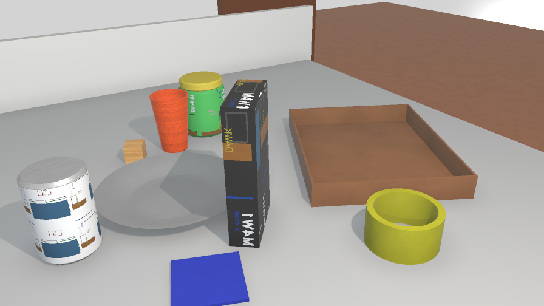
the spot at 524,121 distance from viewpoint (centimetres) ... 262.8
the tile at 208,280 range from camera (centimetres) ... 51.8
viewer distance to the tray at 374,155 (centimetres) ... 79.0
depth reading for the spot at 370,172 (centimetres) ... 73.5
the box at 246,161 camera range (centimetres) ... 52.2
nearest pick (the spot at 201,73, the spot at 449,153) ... spot at 449,153
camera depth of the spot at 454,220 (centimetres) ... 62.1
